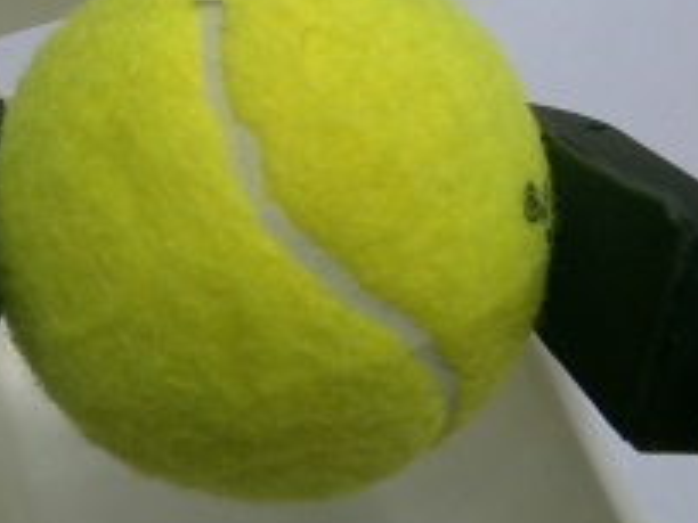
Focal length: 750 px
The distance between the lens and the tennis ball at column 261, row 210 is 0.072 m.
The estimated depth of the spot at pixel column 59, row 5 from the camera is 0.133 m.
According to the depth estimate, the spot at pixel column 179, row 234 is 0.072 m from the camera.
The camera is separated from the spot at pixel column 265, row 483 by 0.084 m.
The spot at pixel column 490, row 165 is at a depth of 0.084 m.
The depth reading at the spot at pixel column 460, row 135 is 0.081 m.
